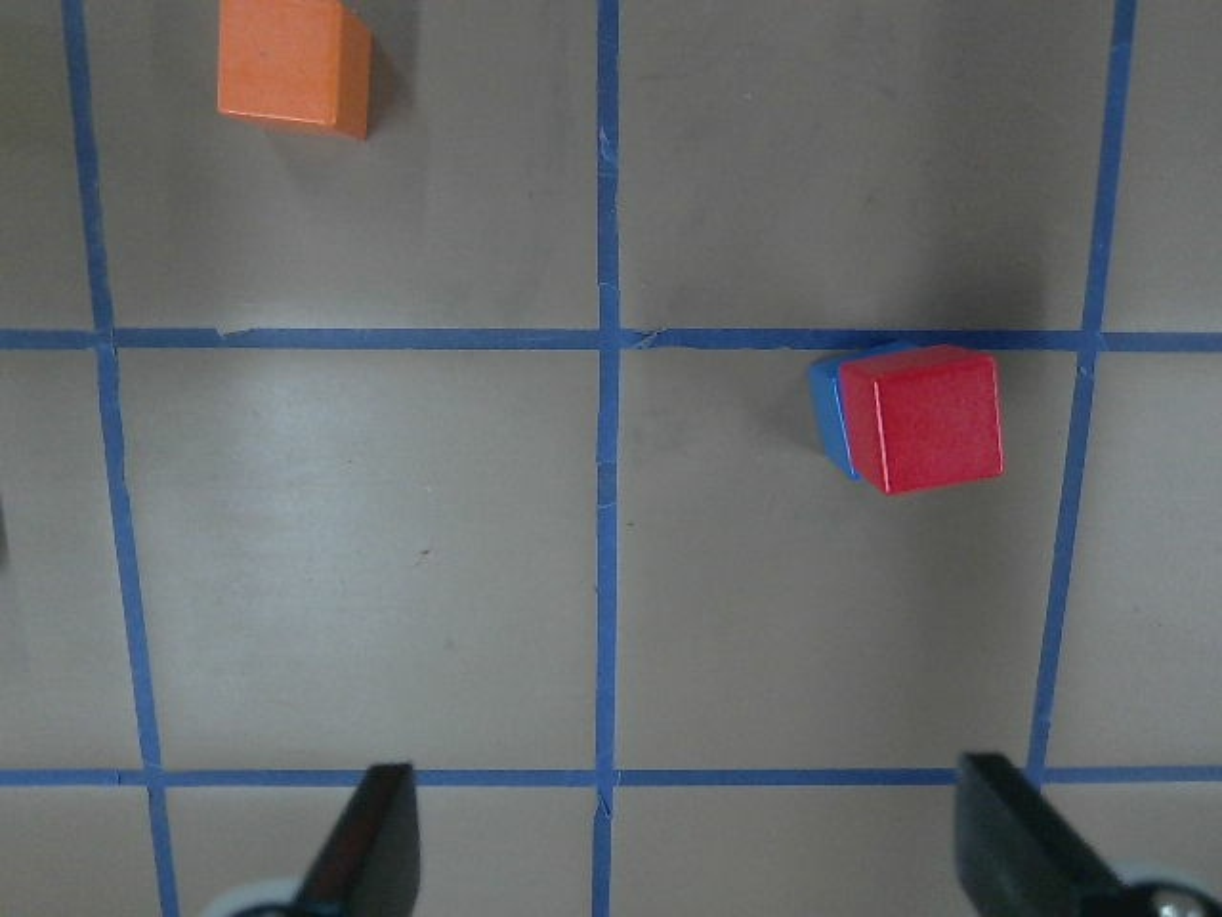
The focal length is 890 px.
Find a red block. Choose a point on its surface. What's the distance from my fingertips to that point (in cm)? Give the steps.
Where the fingertips would meet: at (680, 778), depth ≈ 16.0 cm
Red block: at (923, 411), depth ≈ 37.7 cm
Forward = object depth - fingertip depth = 37.7 - 16.0 = 21.7 cm
Right of the fingertips ≈ 11.9 cm
Down from the fingertips ≈ -7.8 cm
Total distance = sqrt(forward^2 + right^2 + down^2) = sqrt(21.7^2 + 11.9^2 + (-7.8)^2) = 25.9 cm
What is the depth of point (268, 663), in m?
0.484
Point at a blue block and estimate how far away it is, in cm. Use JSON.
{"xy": [825, 373], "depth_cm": 43.0}
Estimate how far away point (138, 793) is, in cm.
50.2
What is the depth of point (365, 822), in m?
0.125
